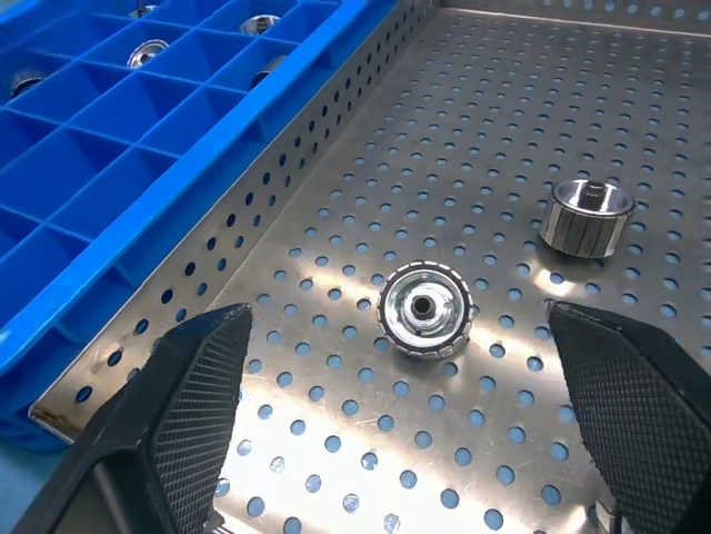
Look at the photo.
Q: What's the distance from my viewpoint to point column 282, row 200, in inches? Leave out the unit.
A: 10.2
Q: What's the distance from my viewpoint to point column 292, row 37, in inches? Leave out the unit.
A: 12.5
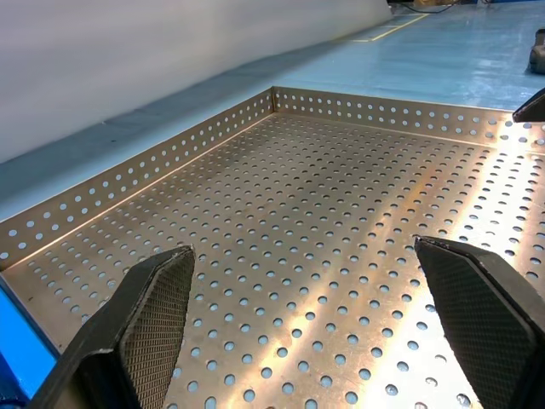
Q: What's the distance from my viewpoint to point column 362, row 269, in inches? Leave out the unit.
A: 9.9
Q: What's the distance from my viewpoint to point column 365, row 120, in inches? Leave out the unit.
A: 17.4
